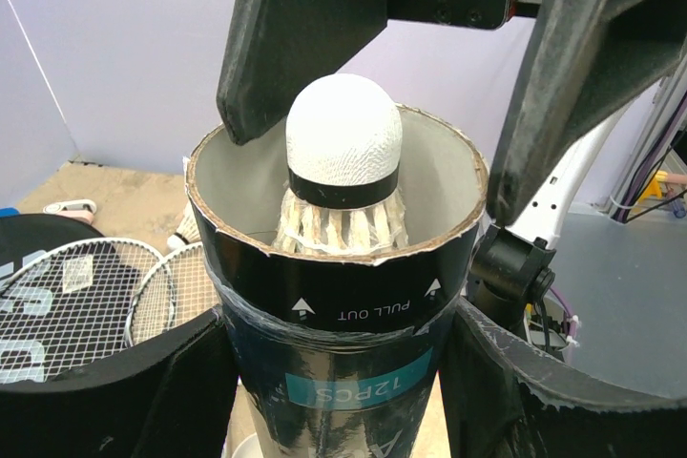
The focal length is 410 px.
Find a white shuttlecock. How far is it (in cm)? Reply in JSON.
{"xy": [342, 202], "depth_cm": 8.7}
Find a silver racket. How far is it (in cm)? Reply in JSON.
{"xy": [47, 328], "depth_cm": 47.3}
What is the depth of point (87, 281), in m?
0.532
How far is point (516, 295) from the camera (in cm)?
44.3
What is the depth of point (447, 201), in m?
0.108
